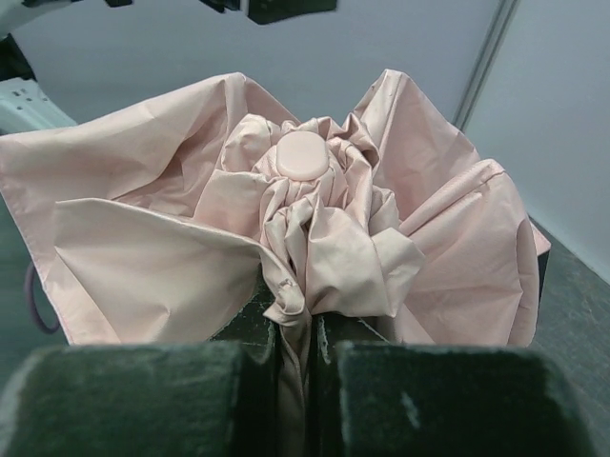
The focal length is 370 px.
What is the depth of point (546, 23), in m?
0.735
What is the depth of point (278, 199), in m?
0.099
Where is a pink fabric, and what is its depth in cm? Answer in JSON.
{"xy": [410, 259], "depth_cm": 8.9}
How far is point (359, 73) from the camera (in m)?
0.807
